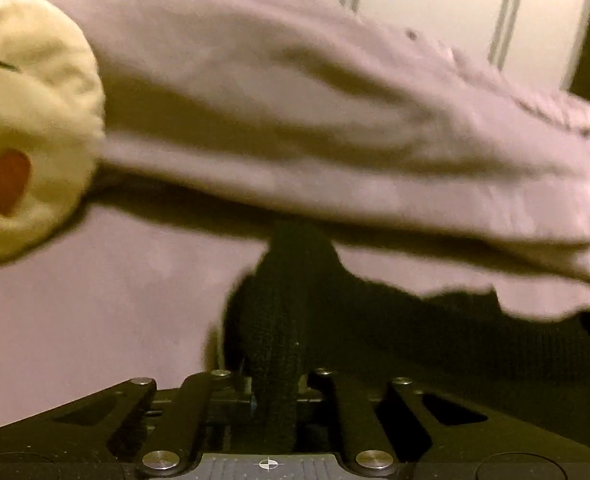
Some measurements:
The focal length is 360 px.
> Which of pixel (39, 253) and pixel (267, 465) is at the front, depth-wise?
pixel (267, 465)
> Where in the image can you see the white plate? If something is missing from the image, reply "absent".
absent
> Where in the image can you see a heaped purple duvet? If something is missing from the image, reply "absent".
(339, 132)
